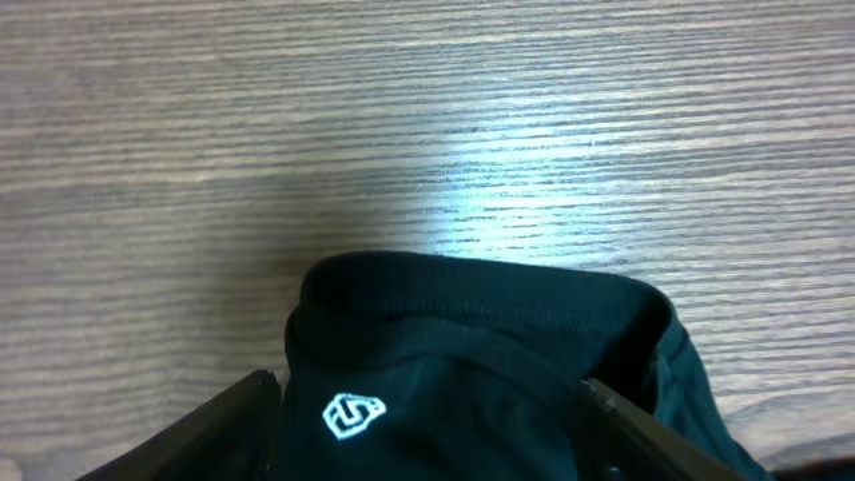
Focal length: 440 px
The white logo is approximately 1.5 cm in width.
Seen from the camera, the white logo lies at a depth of 13.6 cm.
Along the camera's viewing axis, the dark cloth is 14.4 cm out.
